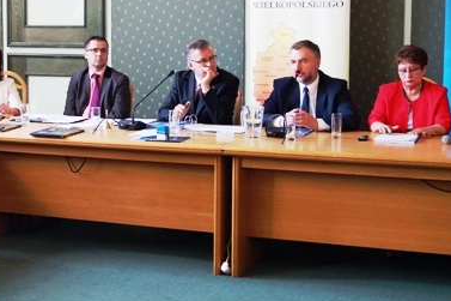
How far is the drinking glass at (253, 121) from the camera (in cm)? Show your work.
Edges: (253, 105), (253, 138)
Real span ≈ 20.7 cm
Span in pixels = 138 - 105 = 33 px
Focal length ≈ 890 px
Distance from the camera = focal length · real span / span in pixels = 890 · 20.7 / 33 = 558.3 cm
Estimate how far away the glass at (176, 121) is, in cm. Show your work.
Edges: (175, 108), (177, 132)
Real span ≈ 16.2 cm
Span in pixels = √((177 - 175)² + (132 - 108)²) = 24 px
Distance from the camera = focal length · real span / span in pixels = 890 · 16.2 / 24 = 600.8 cm
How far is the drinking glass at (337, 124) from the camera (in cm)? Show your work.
Edges: (336, 112), (336, 139)
Real span ≈ 16.7 cm
Span in pixels = 139 - 112 = 27 px
Distance from the camera = focal length · real span / span in pixels = 890 · 16.7 / 27 = 550.5 cm
